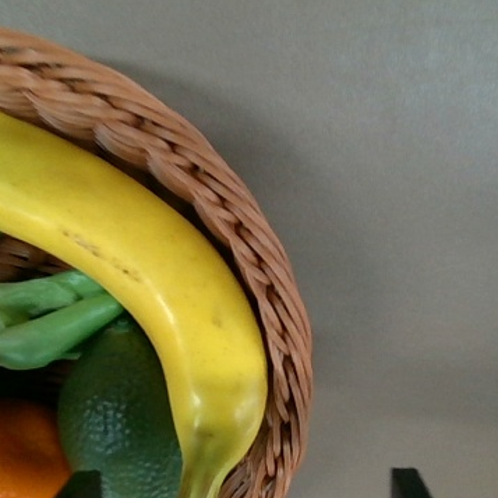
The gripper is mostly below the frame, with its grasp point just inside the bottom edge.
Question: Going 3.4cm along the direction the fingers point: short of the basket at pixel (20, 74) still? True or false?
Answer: False.

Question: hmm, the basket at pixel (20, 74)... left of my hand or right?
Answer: Left.

